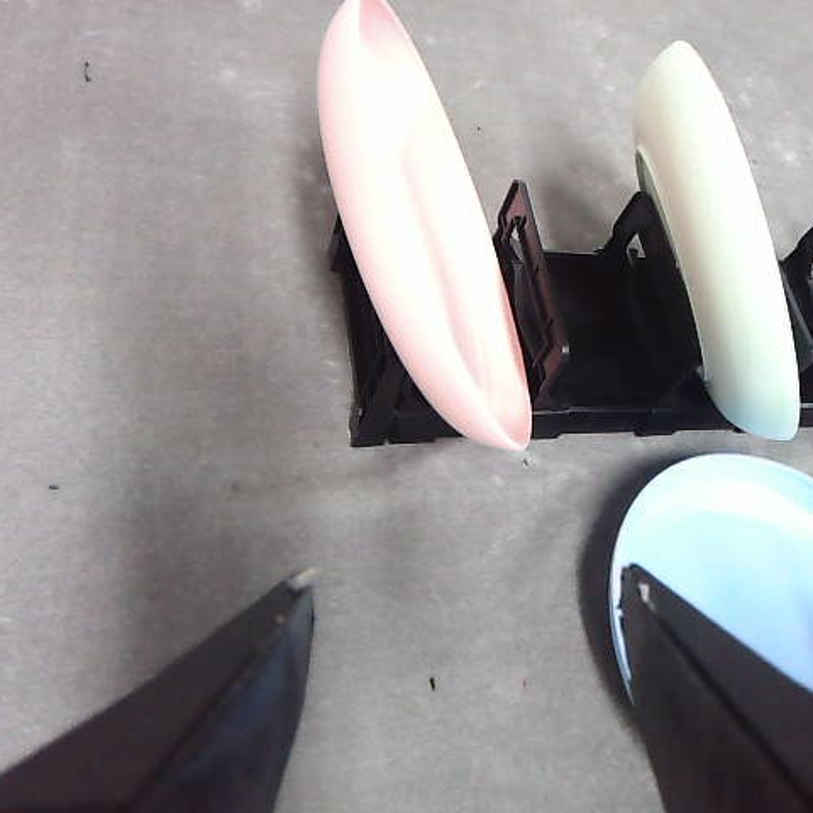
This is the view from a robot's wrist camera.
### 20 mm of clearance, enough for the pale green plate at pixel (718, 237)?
No.

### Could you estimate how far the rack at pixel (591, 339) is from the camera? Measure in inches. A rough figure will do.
17 in.

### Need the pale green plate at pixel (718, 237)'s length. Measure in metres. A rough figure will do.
0.18 m.

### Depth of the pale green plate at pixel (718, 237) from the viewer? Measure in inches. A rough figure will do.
12 in.

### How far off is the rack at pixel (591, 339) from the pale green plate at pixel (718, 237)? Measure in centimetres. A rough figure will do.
15 cm.

